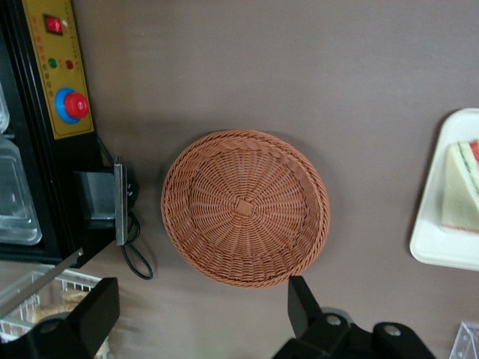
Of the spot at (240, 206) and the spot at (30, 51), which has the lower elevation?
The spot at (240, 206).

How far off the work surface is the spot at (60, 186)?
120 mm.

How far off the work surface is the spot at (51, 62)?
87 mm.

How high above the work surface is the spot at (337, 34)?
0 mm.

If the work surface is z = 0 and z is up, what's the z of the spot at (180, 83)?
0 mm.

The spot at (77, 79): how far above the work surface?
35 mm.

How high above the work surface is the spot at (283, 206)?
16 mm.

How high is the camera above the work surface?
500 mm.

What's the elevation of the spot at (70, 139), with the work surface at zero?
79 mm.

